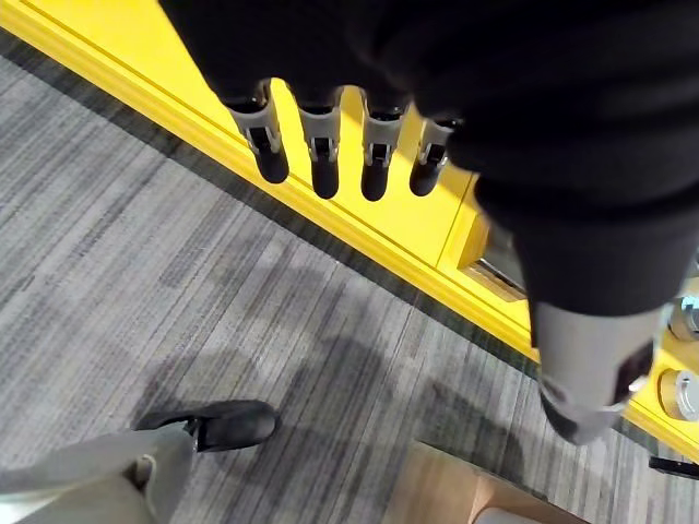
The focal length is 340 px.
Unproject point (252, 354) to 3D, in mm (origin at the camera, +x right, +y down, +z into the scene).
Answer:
(-169, 117, 554)

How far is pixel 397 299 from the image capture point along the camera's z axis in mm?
665

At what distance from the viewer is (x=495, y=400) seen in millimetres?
696

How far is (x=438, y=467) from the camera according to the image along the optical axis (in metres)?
0.596

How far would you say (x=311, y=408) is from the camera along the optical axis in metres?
0.567

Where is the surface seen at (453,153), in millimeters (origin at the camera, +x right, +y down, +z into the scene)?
(19, -25, 68)

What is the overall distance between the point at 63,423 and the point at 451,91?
616 mm

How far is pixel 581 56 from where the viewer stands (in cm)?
4.4

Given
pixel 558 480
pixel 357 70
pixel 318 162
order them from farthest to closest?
pixel 558 480 > pixel 318 162 > pixel 357 70

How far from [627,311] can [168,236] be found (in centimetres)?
60.7

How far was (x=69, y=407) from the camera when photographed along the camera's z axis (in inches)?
18.32

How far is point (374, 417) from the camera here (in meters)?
0.599

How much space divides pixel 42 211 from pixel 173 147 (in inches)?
8.29

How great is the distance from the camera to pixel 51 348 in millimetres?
474

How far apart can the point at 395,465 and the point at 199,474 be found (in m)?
0.310

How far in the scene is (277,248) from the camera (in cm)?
60.4

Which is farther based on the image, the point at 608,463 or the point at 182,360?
the point at 608,463

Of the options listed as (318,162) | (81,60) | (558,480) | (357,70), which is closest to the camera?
(357,70)

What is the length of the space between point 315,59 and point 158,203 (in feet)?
1.921

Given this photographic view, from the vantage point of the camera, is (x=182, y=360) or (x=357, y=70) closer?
(x=357, y=70)

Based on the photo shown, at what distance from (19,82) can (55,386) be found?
0.475m

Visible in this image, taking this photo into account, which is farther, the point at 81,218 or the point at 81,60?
the point at 81,218

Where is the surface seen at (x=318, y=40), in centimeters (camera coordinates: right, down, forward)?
(-0.7, -4.5, 6.5)
